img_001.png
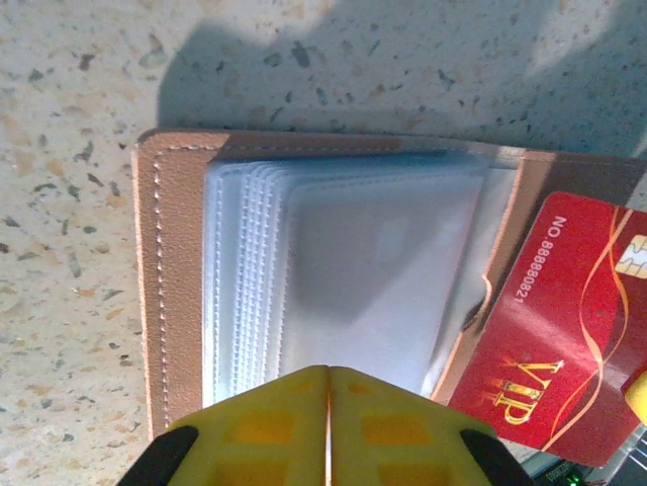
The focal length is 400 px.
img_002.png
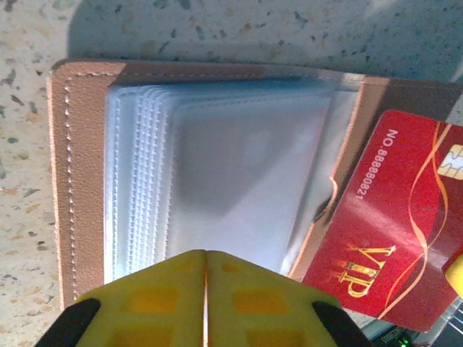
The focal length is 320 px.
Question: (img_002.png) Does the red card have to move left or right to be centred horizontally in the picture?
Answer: left

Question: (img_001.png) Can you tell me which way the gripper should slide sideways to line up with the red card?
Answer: right

